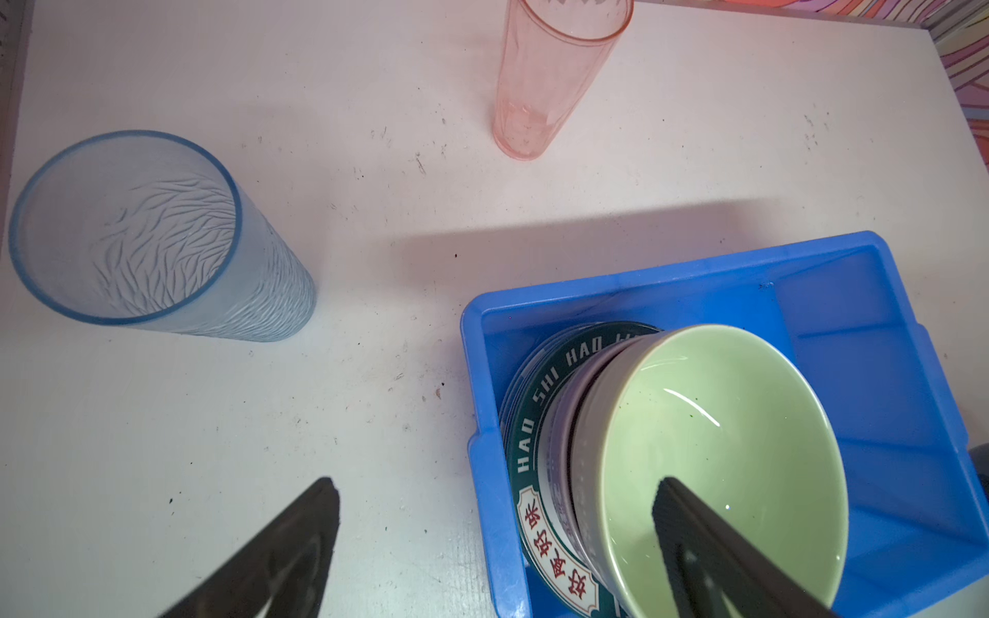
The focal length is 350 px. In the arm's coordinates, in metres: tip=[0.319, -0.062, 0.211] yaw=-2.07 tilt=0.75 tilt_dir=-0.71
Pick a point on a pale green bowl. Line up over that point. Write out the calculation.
Pale green bowl: at (702, 408)
Spot straight below the gripper: (447, 436)
Gap right in the image ≈ 0.164 m
Gap up in the image ≈ 0.020 m
Image right, in the arm's axes = (cos(yaw), sin(yaw)) = (cos(-2.07), sin(-2.07)) = (-0.479, -0.878)
Image up, in the arm's axes = (-sin(yaw), cos(yaw)) = (0.878, -0.479)
Move = gap right × image right + gap up × image up = 0.164 × (-0.479, -0.878) + 0.020 × (0.878, -0.479) = (-0.061, -0.154) m
New position = tip + move = (0.319, -0.062) + (-0.061, -0.154) = (0.258, -0.216) m
Length of the move = √((-0.061)² + (-0.154)²) = 0.166 m
Lined up before the move (within 0.02 m)? 0.166 ≥ 0.02, so no
